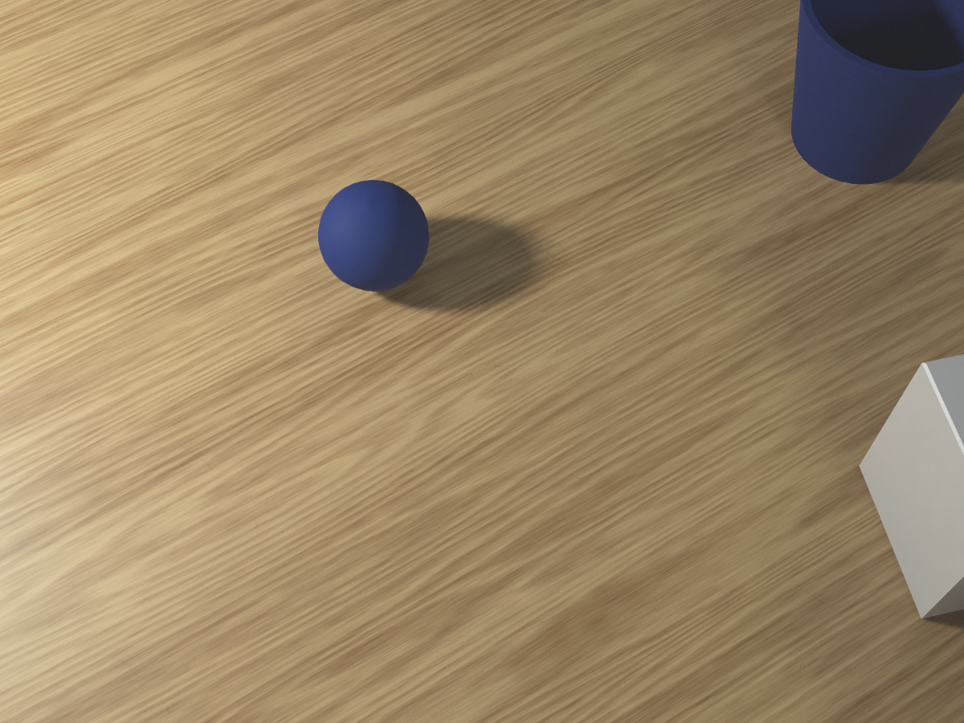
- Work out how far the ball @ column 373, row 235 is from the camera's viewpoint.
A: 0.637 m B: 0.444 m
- B
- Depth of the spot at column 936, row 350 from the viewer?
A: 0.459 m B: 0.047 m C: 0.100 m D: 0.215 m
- A
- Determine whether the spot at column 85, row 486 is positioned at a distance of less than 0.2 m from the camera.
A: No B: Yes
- A
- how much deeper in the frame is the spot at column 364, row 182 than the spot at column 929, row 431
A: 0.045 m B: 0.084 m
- B
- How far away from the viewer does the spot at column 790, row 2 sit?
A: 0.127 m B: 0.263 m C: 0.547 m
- C
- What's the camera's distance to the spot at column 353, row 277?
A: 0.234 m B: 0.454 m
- B
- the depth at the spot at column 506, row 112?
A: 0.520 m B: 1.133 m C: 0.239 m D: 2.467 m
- A
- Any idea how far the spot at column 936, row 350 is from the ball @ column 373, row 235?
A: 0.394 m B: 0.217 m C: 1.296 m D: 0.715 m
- B
